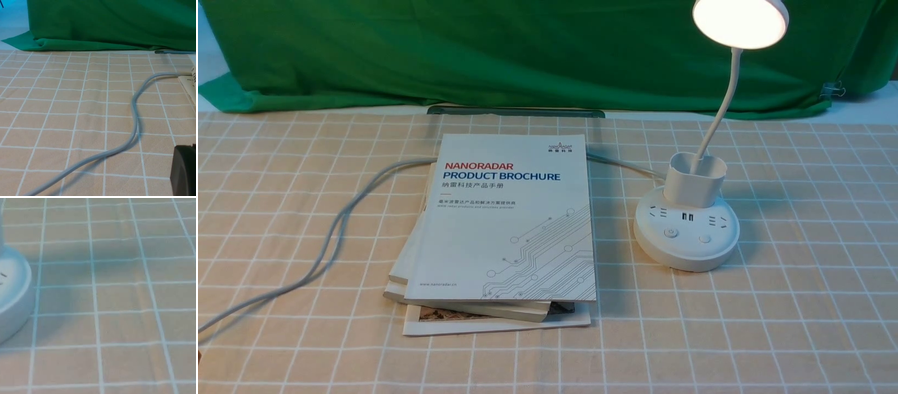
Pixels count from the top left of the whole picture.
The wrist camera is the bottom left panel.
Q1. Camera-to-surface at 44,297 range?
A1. About 16.8 in.

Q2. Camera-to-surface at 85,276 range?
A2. About 17.8 in.

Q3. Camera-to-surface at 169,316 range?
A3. About 16.0 in.

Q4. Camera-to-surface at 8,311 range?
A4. About 14.7 in.

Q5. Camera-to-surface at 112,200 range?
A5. About 22.6 in.

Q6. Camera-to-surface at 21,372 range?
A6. About 14.0 in.

